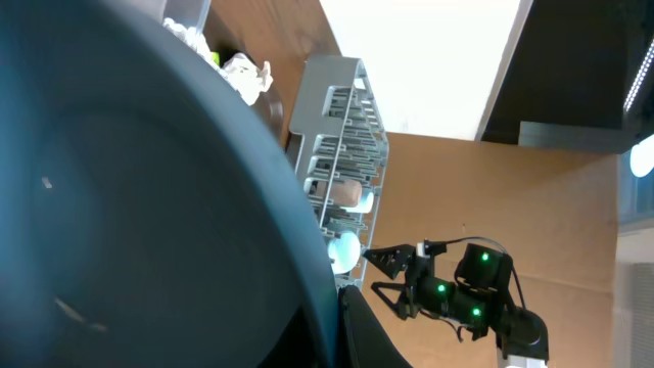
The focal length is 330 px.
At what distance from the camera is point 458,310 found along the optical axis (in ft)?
1.669

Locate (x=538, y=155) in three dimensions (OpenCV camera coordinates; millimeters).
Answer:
(738, -102, 1165)

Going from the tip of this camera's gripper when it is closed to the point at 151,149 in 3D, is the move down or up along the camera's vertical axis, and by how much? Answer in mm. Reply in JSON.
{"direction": "up", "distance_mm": 45}

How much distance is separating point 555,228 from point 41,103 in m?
1.301

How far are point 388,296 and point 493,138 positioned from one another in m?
0.935

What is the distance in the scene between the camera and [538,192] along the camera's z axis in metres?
1.129

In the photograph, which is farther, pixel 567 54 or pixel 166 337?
pixel 567 54

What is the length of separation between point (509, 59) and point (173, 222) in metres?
0.894

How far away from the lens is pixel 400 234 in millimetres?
1185

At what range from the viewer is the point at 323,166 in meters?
0.576

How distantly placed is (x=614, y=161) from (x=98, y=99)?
4.726 ft

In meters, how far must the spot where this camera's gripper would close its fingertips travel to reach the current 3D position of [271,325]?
0.033

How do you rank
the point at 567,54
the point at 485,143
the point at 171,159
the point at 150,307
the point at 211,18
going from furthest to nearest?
the point at 485,143, the point at 567,54, the point at 211,18, the point at 150,307, the point at 171,159

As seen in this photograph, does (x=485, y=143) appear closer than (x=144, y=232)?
No

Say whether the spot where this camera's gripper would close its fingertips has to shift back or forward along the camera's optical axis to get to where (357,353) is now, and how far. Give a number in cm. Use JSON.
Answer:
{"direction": "back", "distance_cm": 3.7}

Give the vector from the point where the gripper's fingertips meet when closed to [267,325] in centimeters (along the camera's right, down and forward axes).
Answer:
(-2.1, 1.6, 2.2)

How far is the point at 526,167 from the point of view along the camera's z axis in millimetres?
1162

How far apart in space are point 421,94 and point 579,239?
2.288 feet

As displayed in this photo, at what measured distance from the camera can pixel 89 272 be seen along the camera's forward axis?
0.423 feet

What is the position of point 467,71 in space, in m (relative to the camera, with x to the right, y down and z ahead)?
(0.366, -0.301, 0.874)

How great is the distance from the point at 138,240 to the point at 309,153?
1.539 ft

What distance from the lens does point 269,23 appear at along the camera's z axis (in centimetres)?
49.3

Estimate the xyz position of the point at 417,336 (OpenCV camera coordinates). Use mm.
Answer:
(276, 475, 1032)

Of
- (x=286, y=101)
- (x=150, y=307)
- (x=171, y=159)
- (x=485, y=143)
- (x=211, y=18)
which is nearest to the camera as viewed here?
(x=171, y=159)

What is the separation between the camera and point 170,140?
4.06 inches

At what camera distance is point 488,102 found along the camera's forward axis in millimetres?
1000
